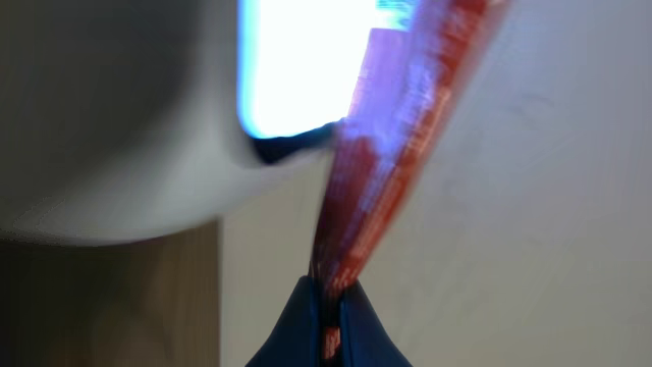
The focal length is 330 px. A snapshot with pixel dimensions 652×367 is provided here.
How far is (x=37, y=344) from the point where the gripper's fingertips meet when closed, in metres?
0.095

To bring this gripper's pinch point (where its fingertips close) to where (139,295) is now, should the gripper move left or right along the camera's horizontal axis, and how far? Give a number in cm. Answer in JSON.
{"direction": "left", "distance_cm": 8.8}

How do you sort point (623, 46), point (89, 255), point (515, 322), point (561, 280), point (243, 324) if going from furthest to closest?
point (243, 324) > point (515, 322) > point (561, 280) > point (623, 46) > point (89, 255)

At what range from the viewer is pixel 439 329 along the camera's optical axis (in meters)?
0.245

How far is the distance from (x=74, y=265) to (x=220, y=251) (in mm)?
141

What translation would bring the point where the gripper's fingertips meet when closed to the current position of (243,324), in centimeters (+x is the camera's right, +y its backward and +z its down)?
(-6.9, -19.2, 8.9)

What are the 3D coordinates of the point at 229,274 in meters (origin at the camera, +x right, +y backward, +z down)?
(-0.074, -0.263, 0.074)

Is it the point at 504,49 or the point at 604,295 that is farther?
the point at 604,295

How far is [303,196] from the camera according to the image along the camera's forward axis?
0.221m

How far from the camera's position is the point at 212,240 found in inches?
9.22

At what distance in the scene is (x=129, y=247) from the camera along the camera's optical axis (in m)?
0.143

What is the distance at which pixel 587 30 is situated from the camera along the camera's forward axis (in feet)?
0.501

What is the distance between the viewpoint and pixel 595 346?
0.230 m

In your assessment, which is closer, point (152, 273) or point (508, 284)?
point (152, 273)

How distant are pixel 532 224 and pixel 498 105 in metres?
0.078

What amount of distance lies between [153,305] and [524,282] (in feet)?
0.739

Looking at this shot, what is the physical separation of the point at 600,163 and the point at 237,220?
0.731 ft

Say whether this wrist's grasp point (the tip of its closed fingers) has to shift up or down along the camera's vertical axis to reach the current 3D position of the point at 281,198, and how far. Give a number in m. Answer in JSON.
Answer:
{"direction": "up", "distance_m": 0.024}

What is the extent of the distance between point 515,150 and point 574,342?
15.7 cm

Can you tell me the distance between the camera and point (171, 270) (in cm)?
18.5

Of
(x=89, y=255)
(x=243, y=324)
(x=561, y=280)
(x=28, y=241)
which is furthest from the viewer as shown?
(x=243, y=324)

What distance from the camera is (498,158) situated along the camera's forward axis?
0.601 ft

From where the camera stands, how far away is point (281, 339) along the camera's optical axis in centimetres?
6.0

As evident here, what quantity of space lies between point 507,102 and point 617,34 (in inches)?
2.06

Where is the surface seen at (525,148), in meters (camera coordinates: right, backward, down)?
(0.110, -0.178, -0.018)

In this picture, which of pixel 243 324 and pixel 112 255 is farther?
pixel 243 324

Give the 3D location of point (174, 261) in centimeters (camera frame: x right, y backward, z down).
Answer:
(-8.4, -18.6, 4.5)
